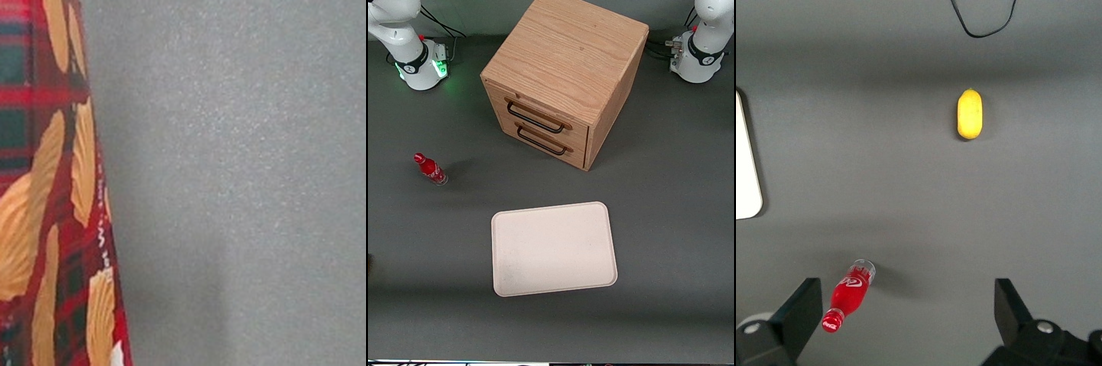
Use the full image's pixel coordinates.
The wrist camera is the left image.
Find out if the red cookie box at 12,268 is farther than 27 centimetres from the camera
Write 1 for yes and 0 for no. 0
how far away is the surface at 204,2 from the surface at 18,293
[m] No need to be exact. Straight line: 0.14 metres.
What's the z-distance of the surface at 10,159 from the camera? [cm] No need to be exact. Roughly 12 centimetres.
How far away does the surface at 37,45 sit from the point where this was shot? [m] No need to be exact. Roughly 0.12 metres from the viewpoint.
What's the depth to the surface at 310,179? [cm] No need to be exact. About 24 centimetres.
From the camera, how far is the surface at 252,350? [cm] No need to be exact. Roughly 24 centimetres from the viewpoint.
